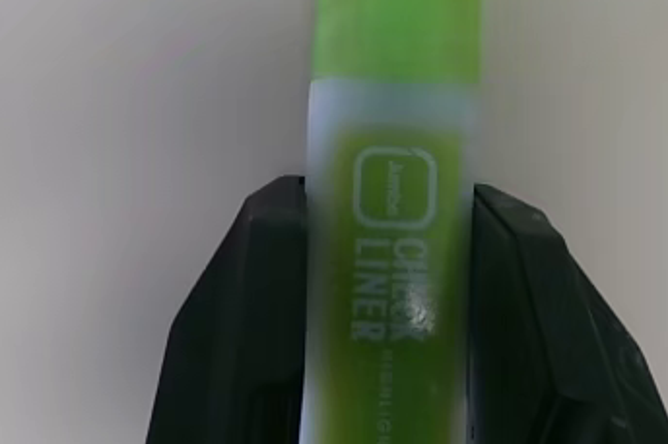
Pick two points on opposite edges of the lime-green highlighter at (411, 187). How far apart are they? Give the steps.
True size ≈ 2.3 cm
Endpoints: (305, 184), (470, 190)
Size in pixels = √((470 − 305)² + (190 − 184)²) = 165 px
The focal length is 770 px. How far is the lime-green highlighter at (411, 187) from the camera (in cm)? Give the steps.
Depth = focal length × true size / size in pixels = 770 × 2.3 / 165 = 10.7 cm
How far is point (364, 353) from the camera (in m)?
0.11
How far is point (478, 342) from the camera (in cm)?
10.5
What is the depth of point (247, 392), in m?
0.08
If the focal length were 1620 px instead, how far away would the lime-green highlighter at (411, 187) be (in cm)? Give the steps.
Depth = focal length × true size / size in pixels = 1620 × 2.3 / 165 = 22.6 cm
